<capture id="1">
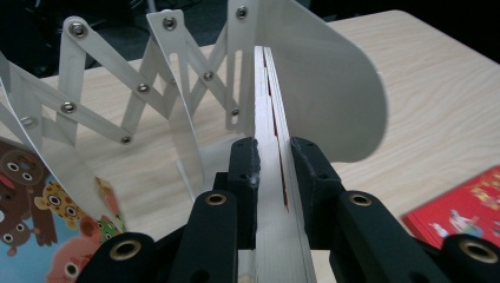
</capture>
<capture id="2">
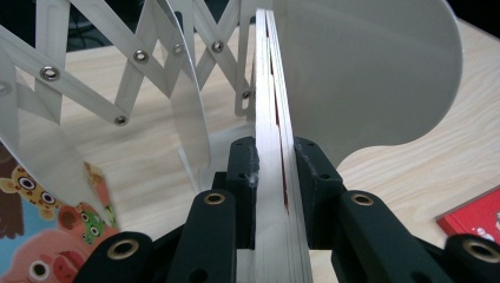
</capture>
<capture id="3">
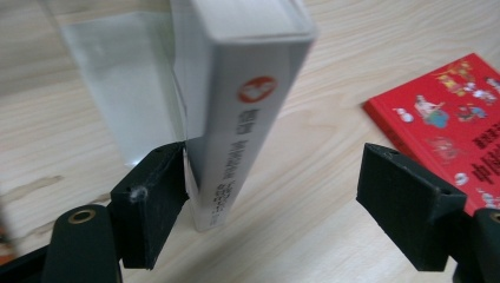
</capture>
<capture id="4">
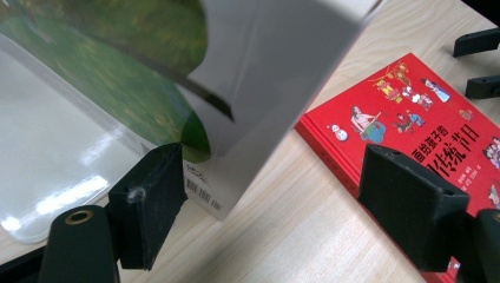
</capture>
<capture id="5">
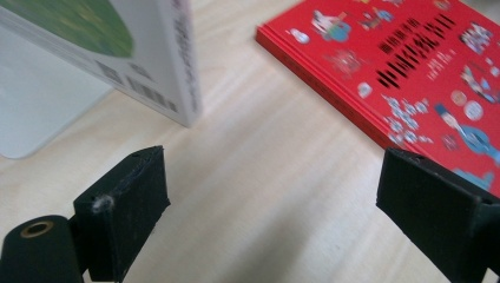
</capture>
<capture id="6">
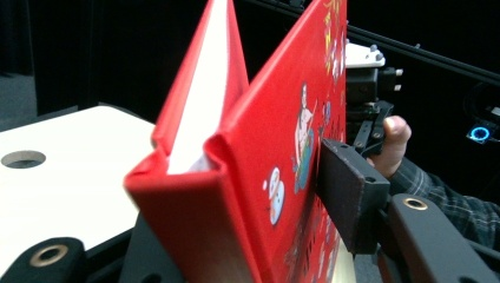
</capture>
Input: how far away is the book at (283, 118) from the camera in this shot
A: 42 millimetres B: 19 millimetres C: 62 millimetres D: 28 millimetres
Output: C: 62 millimetres
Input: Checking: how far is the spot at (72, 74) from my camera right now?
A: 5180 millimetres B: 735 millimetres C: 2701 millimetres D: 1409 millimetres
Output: D: 1409 millimetres
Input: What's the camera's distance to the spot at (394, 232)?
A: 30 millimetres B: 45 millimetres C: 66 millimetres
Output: C: 66 millimetres
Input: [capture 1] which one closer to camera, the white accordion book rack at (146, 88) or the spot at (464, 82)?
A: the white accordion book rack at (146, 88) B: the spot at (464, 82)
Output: A: the white accordion book rack at (146, 88)
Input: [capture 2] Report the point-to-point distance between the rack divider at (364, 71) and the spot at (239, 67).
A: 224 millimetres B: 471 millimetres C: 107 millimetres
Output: C: 107 millimetres
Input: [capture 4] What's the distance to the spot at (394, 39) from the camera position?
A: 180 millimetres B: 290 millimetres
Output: B: 290 millimetres
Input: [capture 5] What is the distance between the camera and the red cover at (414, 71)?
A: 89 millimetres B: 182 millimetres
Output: B: 182 millimetres
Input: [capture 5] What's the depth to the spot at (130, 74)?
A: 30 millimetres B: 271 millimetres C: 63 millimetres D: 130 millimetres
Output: D: 130 millimetres
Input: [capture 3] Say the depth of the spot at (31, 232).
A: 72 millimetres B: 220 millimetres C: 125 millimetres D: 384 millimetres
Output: C: 125 millimetres
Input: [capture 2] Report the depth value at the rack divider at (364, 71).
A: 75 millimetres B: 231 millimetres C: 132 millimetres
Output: C: 132 millimetres
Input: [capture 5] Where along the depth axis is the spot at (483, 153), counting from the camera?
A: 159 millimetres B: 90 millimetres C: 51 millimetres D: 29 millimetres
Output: A: 159 millimetres
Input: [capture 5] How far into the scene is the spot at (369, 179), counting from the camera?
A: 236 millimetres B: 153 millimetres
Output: B: 153 millimetres
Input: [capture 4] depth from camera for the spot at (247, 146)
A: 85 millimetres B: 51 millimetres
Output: A: 85 millimetres
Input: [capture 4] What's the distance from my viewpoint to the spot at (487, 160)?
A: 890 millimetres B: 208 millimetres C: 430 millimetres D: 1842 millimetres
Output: B: 208 millimetres
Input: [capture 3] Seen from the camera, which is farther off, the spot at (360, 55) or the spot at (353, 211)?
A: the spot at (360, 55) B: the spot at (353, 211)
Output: A: the spot at (360, 55)
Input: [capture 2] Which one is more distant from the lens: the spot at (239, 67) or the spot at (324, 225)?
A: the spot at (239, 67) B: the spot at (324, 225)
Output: A: the spot at (239, 67)
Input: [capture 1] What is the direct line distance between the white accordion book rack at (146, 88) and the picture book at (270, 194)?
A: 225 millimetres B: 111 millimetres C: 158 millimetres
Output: C: 158 millimetres
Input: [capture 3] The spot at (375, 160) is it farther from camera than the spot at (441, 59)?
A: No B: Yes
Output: A: No
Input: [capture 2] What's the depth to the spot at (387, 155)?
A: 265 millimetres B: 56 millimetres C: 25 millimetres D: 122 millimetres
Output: A: 265 millimetres
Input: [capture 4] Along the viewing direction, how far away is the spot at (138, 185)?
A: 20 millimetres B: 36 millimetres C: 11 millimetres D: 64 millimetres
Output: D: 64 millimetres
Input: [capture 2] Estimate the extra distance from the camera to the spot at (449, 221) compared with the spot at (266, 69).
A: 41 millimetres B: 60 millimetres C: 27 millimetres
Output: B: 60 millimetres
